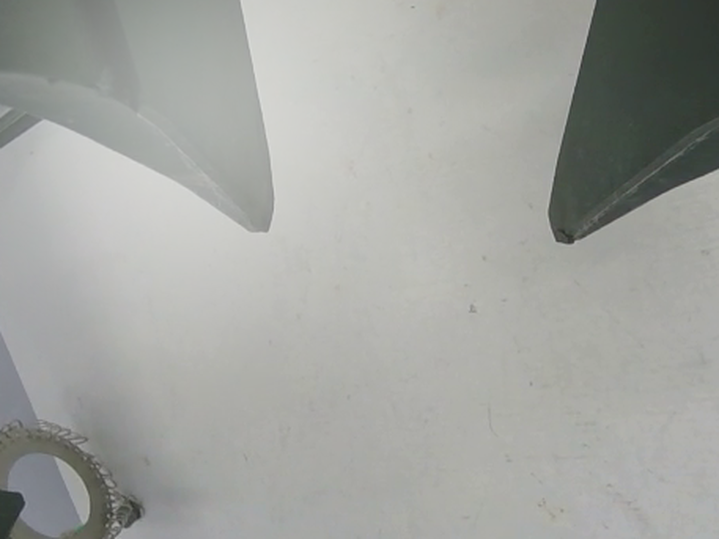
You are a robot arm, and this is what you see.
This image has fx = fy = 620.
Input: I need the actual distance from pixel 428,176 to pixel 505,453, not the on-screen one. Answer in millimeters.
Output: 168
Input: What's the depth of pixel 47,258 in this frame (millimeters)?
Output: 591
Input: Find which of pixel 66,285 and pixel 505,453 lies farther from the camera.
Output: pixel 66,285
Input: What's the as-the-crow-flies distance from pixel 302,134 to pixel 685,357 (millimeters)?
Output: 246
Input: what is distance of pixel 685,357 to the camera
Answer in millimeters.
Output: 285
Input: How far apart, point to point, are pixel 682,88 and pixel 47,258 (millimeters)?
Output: 608
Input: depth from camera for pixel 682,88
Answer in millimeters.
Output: 84
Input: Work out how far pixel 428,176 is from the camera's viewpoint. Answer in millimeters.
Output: 339
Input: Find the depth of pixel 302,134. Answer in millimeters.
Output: 382
